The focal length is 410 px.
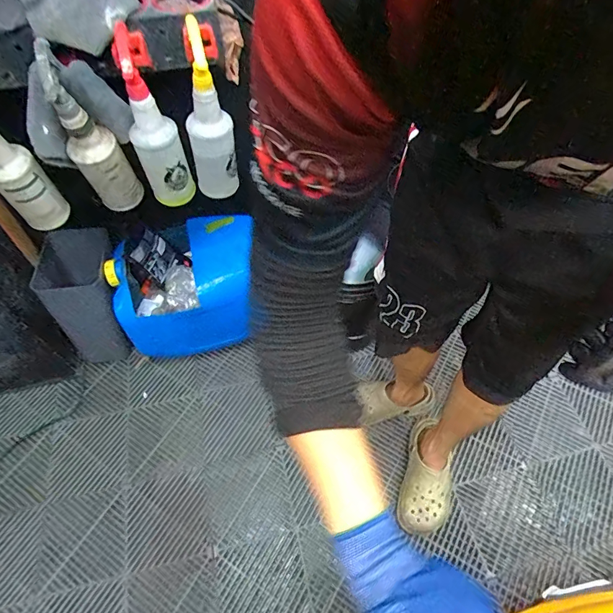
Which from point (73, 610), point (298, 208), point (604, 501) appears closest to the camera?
point (298, 208)

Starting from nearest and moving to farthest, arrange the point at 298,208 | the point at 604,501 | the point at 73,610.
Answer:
the point at 298,208, the point at 73,610, the point at 604,501

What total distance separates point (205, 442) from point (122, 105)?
788 millimetres

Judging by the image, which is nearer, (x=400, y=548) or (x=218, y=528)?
(x=400, y=548)

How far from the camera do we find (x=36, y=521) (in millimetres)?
947

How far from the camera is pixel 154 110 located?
26.42 inches

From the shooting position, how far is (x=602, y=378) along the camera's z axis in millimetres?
402

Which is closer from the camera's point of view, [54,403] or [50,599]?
[50,599]

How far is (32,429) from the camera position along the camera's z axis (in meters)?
1.081

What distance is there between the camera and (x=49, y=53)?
1.878 feet

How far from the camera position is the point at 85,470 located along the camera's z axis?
1.024m

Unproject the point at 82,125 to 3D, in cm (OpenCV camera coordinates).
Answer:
(-36.2, -29.3, 66.9)

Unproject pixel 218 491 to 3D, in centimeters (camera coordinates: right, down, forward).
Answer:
(-21.4, 45.2, 100.7)

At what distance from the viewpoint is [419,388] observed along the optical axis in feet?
3.458

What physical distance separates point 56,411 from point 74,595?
1.439 feet

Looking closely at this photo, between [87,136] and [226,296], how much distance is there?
1.518 feet

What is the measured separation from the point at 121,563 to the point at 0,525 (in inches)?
11.82

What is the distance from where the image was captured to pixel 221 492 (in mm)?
1004

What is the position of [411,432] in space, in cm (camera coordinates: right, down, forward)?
(27.1, 32.5, 106.3)

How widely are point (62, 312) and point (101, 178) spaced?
471 millimetres

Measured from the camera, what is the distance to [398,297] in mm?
675

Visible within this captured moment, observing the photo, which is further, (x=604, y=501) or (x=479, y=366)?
(x=604, y=501)

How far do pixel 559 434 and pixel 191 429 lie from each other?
3.109ft
